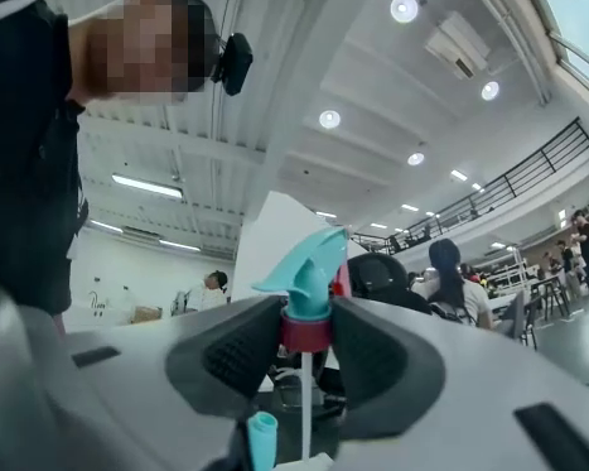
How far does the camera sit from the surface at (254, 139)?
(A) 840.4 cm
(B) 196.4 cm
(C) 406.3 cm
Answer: (B) 196.4 cm
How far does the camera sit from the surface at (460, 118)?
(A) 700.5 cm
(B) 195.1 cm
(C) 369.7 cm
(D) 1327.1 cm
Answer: (C) 369.7 cm
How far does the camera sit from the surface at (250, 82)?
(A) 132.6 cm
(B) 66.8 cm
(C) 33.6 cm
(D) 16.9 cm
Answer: (A) 132.6 cm
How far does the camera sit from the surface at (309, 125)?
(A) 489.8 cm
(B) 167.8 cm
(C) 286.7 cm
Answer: (A) 489.8 cm
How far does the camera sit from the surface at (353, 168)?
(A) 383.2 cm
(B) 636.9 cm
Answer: (B) 636.9 cm
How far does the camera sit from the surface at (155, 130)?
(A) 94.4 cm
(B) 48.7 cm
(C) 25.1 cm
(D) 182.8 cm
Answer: (D) 182.8 cm
